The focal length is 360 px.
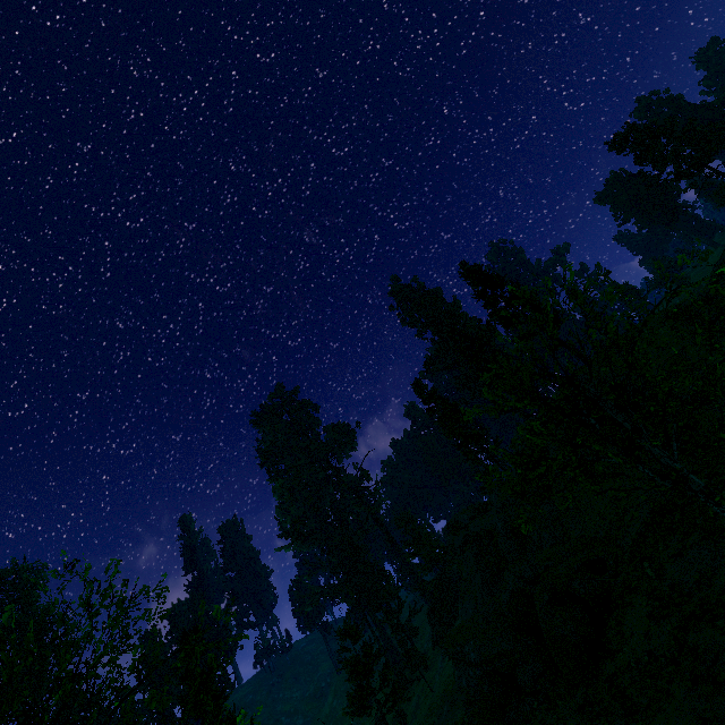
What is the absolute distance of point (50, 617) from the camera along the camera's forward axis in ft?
212

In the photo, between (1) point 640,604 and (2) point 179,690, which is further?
(2) point 179,690

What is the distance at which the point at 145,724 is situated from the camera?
69.1 meters

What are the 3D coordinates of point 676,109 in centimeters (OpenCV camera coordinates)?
(6515, -5247, 7512)

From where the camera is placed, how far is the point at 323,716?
79500mm

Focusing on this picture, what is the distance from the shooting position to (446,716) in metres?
31.7

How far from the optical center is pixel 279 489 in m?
70.2

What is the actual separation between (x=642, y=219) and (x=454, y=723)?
8866 cm

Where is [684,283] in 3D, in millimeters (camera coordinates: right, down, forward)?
(53510, -13072, 60188)

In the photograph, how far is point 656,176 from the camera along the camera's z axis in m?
46.0

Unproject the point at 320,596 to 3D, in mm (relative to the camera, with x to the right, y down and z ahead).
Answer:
(-8401, 46261, 71688)

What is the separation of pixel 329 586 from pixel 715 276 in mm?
77686

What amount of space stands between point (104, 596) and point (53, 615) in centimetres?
7800

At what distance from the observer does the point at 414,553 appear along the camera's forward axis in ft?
195

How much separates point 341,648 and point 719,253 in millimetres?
82486

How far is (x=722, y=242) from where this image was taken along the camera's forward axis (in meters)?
66.1

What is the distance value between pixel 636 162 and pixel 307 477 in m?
70.4

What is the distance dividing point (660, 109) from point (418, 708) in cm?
11794

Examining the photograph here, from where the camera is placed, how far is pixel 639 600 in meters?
15.6
